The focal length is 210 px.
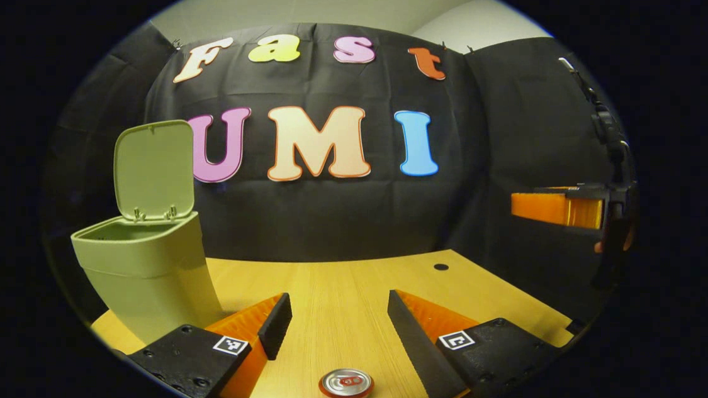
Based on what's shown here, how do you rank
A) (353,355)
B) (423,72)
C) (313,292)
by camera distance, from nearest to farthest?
(353,355), (313,292), (423,72)

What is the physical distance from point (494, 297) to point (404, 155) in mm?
611

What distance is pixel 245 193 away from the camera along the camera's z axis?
2.028ft

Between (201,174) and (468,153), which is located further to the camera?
(468,153)

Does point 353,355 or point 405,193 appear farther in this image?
point 405,193

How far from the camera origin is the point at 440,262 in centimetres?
62.4

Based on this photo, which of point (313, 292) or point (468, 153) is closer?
point (313, 292)

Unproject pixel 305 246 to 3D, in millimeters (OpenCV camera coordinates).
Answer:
(-173, 196, 690)

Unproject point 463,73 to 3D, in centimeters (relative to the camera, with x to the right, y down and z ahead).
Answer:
(55.7, -70.0, 69.4)

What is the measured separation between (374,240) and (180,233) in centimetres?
64.5

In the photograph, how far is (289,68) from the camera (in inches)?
23.81

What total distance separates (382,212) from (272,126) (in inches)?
20.75

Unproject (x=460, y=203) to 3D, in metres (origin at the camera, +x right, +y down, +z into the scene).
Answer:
(0.412, 0.016, 0.701)

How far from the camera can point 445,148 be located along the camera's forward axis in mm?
715

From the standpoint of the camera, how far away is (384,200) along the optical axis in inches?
28.43

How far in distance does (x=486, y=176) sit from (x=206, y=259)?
1159 mm

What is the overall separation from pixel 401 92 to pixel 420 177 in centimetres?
39.6

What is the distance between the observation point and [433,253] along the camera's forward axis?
2.327ft

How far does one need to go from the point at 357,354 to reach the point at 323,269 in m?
0.370

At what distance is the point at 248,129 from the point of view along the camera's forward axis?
59.3 centimetres

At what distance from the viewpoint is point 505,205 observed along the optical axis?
628 mm

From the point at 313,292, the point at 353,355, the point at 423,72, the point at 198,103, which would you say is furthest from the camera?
the point at 423,72

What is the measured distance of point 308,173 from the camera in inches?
25.82
